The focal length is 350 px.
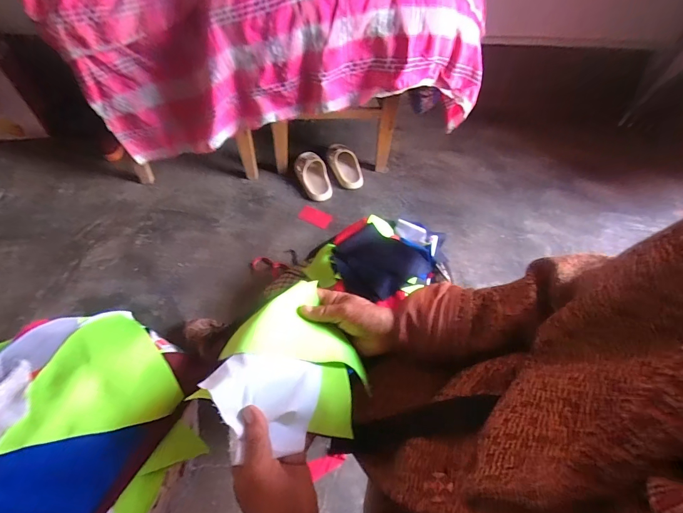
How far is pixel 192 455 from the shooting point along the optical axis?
368 mm

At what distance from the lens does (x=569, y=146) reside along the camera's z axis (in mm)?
1560

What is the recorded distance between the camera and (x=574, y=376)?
0.221 metres

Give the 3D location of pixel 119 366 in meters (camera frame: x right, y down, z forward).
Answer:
(-0.239, 0.119, 0.379)

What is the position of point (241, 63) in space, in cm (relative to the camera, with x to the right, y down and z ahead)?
(-22.9, -43.9, 80.1)

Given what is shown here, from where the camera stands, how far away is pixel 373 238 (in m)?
0.799

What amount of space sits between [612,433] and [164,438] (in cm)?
37.7

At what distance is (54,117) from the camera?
3.949ft

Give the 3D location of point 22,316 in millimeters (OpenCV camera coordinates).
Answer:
(-787, 149, 868)

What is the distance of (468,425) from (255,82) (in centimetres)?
82.7

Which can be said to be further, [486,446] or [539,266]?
[539,266]

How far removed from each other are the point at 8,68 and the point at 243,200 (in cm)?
82.3

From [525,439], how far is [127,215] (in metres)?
1.163

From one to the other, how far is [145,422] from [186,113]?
0.836 metres

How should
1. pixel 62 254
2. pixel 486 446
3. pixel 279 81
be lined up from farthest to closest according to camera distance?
pixel 62 254 > pixel 279 81 > pixel 486 446

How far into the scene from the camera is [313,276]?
2.565 ft

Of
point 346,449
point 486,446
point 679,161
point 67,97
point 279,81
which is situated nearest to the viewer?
point 486,446

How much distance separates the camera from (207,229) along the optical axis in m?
1.064

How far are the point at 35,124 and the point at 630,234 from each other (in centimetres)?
199.5

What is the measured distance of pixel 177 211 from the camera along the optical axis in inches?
43.13

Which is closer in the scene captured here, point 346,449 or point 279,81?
point 346,449

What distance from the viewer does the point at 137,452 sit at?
341mm

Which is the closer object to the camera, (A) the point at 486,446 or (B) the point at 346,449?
(A) the point at 486,446
